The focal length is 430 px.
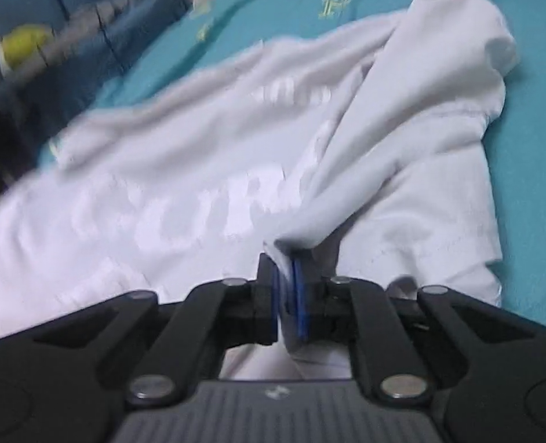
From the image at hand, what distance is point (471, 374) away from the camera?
0.057m

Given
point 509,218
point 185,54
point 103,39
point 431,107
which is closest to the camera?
point 509,218

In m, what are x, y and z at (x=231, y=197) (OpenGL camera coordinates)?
(-0.026, 0.015, -0.265)

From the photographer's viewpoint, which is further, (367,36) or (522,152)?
(367,36)

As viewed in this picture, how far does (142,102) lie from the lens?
0.448m

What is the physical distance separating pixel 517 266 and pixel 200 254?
16.5cm

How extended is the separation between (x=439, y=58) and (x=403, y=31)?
3.8 cm

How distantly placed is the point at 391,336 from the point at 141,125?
1.116 feet

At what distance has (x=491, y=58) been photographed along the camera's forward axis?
231 millimetres

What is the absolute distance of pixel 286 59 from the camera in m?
0.311

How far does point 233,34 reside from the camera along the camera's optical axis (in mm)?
500

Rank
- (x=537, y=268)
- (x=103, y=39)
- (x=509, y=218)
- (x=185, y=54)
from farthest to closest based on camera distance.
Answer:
(x=103, y=39), (x=185, y=54), (x=509, y=218), (x=537, y=268)

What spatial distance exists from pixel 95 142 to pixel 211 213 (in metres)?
0.172

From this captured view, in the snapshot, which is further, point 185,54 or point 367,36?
point 185,54

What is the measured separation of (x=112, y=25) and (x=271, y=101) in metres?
0.747

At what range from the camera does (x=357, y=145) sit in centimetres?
20.2

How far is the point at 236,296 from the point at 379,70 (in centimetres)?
17.9

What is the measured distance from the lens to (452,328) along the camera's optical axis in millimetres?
75

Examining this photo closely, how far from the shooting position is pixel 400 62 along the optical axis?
9.04 inches

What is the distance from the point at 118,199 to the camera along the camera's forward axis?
0.291 metres

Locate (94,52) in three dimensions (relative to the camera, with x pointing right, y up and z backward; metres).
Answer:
(-0.391, 0.355, -0.828)

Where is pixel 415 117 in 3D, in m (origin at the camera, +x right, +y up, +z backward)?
(0.074, 0.052, -0.209)

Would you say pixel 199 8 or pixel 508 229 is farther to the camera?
pixel 199 8
